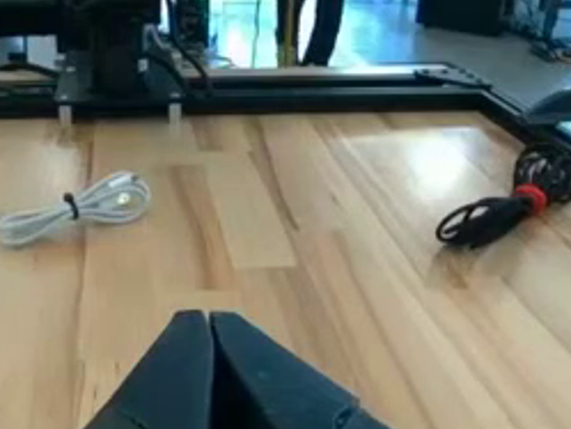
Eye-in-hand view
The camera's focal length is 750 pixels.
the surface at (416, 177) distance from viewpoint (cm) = 62.8
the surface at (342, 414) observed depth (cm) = 7.6
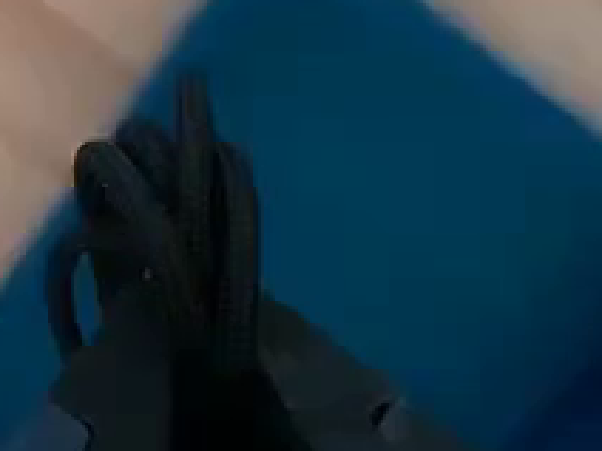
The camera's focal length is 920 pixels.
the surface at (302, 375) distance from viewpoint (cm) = 8.3
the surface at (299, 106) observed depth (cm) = 29.1
